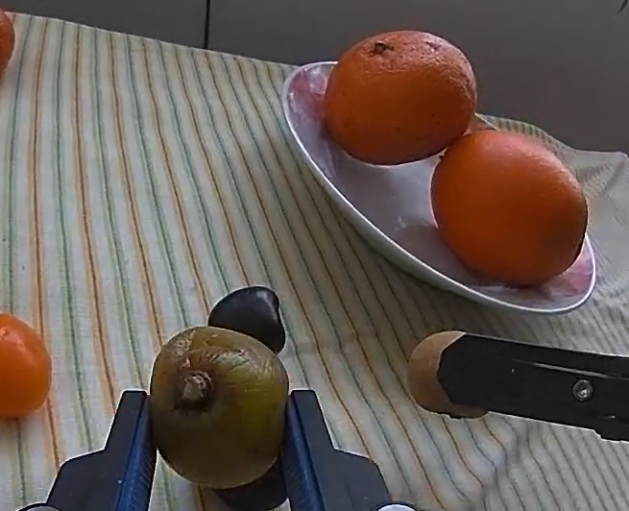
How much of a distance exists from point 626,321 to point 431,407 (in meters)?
0.222

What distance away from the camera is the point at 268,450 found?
0.358 ft

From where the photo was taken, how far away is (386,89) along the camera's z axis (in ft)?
0.805

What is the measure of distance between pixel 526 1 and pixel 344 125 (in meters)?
0.418

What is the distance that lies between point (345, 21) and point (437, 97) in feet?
1.011

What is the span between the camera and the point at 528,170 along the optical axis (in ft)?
0.781

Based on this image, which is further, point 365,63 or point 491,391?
point 365,63

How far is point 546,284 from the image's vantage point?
10.18 inches

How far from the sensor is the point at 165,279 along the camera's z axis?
19.5 centimetres

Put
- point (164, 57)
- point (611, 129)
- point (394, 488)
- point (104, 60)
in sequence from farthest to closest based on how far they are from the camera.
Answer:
1. point (611, 129)
2. point (164, 57)
3. point (104, 60)
4. point (394, 488)

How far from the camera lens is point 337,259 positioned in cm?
24.3

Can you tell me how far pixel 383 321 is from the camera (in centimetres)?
22.9

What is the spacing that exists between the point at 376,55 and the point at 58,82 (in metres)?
0.147

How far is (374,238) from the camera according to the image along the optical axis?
0.210m

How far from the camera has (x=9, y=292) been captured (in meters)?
0.163

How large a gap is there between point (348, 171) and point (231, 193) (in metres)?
0.062

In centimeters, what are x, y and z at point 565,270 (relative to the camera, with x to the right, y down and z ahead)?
(12.4, 0.7, 27.2)

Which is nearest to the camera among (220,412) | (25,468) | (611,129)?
(220,412)

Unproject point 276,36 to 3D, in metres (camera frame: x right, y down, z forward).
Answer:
(-0.031, -0.197, 0.508)

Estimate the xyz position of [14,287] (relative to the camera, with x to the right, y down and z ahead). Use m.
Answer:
(-0.092, 0.010, 0.165)

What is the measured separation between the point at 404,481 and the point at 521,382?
0.058 m

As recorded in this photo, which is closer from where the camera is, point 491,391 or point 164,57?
point 491,391

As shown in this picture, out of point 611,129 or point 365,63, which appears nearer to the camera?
point 365,63
